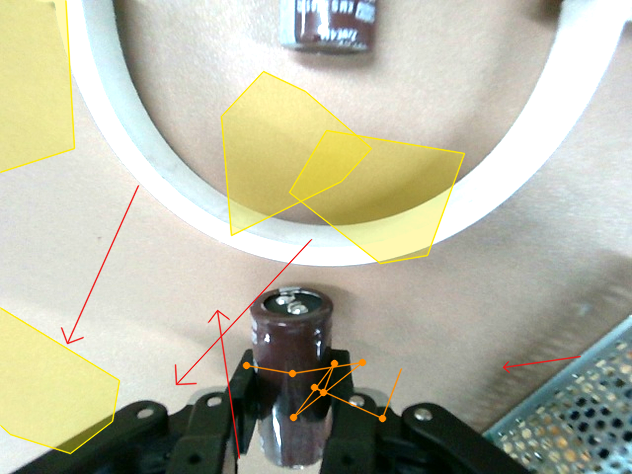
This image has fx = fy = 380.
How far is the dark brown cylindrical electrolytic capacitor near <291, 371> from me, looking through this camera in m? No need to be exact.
Around 0.14 meters
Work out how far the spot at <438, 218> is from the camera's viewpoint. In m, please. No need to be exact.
Around 0.13 meters
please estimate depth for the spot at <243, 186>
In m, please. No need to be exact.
Around 0.15 meters
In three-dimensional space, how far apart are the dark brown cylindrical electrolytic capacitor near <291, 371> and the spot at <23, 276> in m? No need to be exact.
Around 0.13 meters
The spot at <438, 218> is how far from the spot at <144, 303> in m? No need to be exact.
Around 0.13 meters
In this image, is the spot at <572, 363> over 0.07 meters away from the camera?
Yes
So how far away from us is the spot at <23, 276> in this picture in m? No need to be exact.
Around 0.17 meters
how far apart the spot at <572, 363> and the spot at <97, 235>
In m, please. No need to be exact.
Around 0.21 meters
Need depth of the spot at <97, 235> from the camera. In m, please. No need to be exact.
Around 0.16 meters
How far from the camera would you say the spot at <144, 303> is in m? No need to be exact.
Around 0.17 meters
